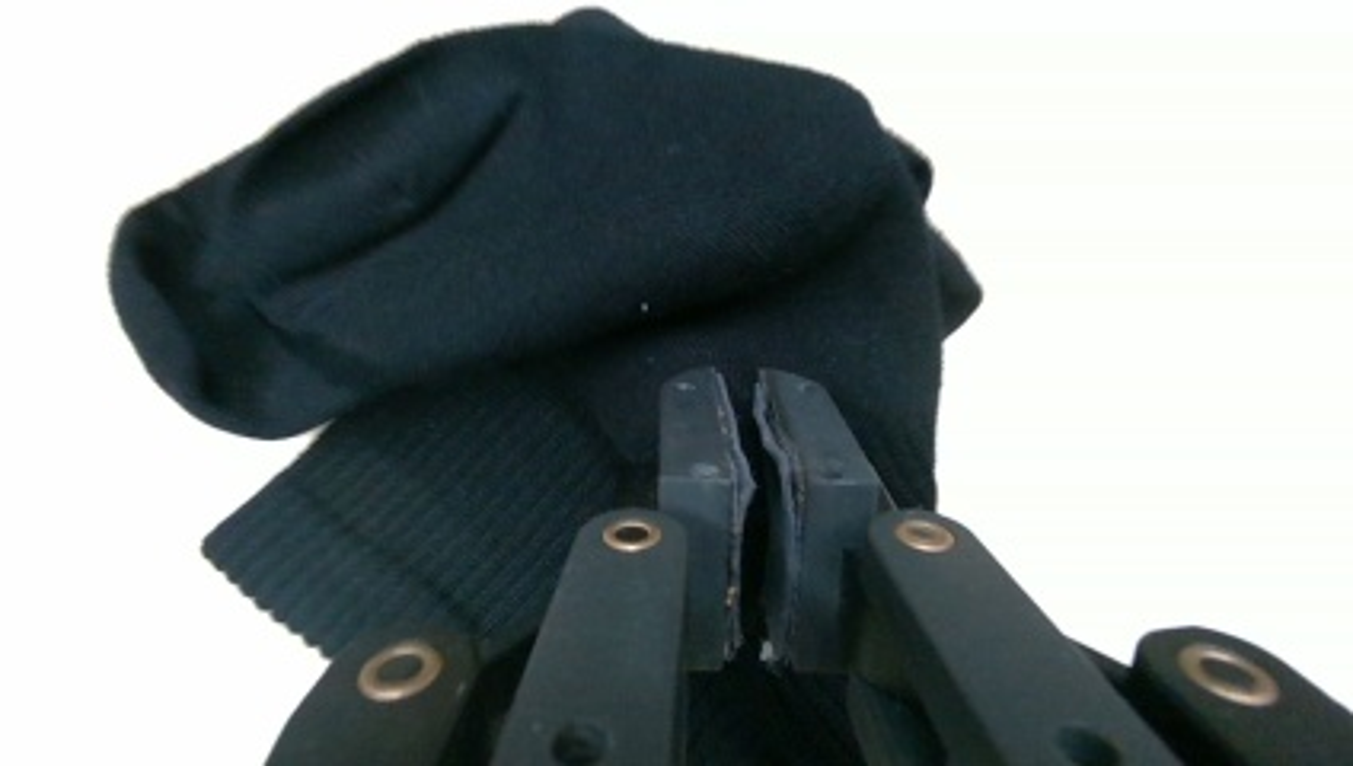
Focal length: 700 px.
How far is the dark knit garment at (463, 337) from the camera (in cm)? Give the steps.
True size ≈ 12.0 cm
Endpoints: (199, 415), (921, 203)
Size in the image = √((921 − 199)² + (415 − 203)²) = 752 px
Depth = focal length × true size ÷ size in the image = 700 × 12.0 ÷ 752 = 11.2 cm
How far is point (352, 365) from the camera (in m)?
0.114
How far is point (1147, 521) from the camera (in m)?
0.131
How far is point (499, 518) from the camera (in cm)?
11.2
